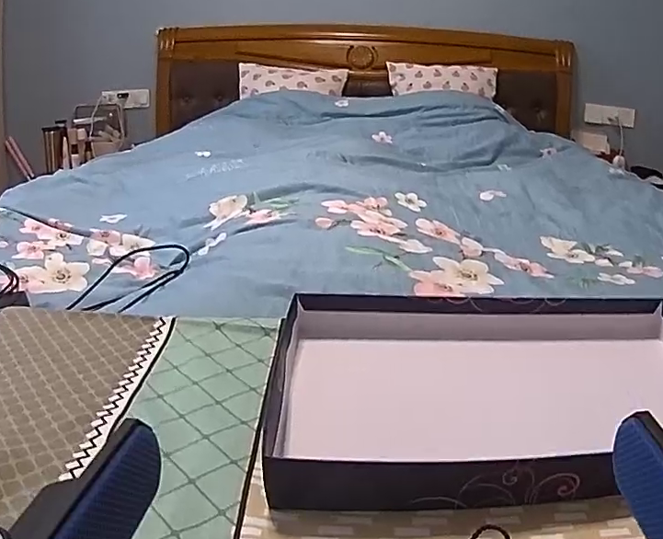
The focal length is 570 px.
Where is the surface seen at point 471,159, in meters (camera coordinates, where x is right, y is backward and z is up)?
(0.438, -1.727, 0.347)

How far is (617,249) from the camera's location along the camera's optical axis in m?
0.930

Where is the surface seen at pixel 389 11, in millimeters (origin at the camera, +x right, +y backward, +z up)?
(231, -2242, 1104)

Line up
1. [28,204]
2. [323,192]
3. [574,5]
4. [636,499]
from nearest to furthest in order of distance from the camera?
[636,499]
[323,192]
[28,204]
[574,5]

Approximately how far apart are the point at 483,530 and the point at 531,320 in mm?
210

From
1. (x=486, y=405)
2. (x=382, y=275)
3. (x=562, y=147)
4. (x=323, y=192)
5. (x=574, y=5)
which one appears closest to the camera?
(x=486, y=405)

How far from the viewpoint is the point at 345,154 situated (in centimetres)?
140.4

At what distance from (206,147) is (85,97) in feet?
4.138

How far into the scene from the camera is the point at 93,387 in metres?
0.340

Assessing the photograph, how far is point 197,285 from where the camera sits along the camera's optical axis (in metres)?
0.642

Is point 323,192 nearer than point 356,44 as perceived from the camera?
Yes

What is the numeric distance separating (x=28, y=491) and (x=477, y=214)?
0.965 m

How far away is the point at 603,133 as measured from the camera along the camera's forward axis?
7.629 feet

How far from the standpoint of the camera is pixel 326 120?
78.52 inches

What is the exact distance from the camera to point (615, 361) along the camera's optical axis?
14.82 inches

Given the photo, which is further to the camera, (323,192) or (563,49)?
(563,49)

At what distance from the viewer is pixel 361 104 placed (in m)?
2.049

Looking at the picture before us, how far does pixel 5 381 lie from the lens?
33.7cm

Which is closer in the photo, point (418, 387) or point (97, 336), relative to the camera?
point (418, 387)

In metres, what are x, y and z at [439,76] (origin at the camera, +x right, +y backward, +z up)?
(0.410, -2.094, 0.752)

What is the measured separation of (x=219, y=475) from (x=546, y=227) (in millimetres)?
942

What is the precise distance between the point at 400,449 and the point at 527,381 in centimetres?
11.4

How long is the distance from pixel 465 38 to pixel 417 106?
476mm
